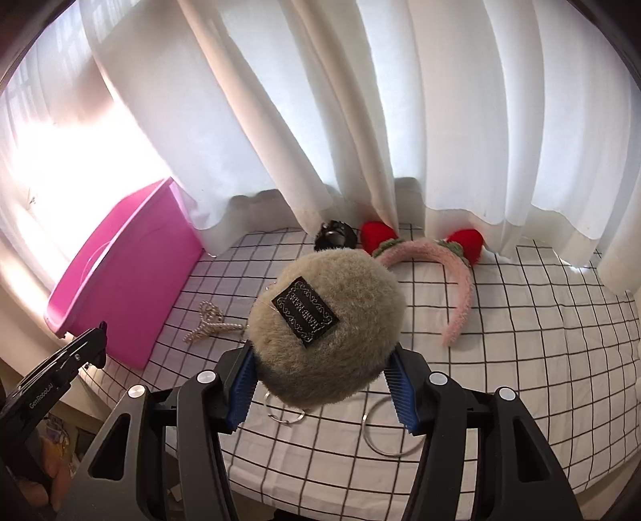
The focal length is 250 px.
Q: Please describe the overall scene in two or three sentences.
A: A gripper with dark jaws and blue pads holds a fluffy beige item bearing a dark label above a white cloth with a black grid pattern. A pink bin, a pink headband with red decorations, metallic rings and other small accessories rest on the cloth. White curtains hang behind them, with bright light coming through on the left.
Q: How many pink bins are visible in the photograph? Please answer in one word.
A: One
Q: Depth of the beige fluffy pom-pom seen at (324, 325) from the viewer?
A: about 89mm
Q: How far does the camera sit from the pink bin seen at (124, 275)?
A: about 304mm
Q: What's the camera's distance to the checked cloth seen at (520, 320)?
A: about 244mm
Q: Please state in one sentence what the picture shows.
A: The picture shows a gripper holding a fluffy beige object over a checked cloth on which a pink bin and several accessories are placed, in front of white curtains.
